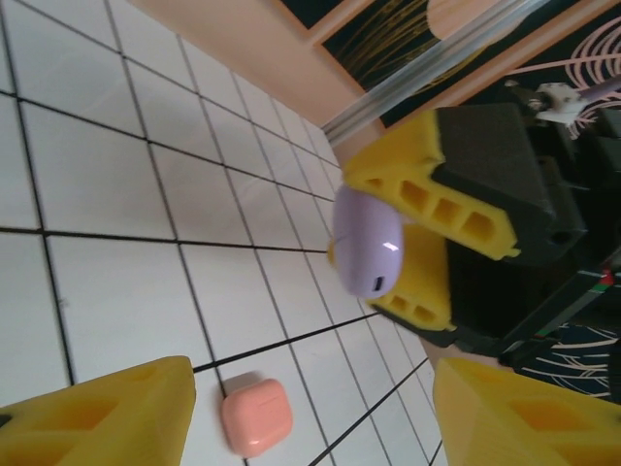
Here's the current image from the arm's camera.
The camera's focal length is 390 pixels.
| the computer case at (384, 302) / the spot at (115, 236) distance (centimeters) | not in the image |
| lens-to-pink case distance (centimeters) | 26 |
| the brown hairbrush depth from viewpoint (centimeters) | not in the image |
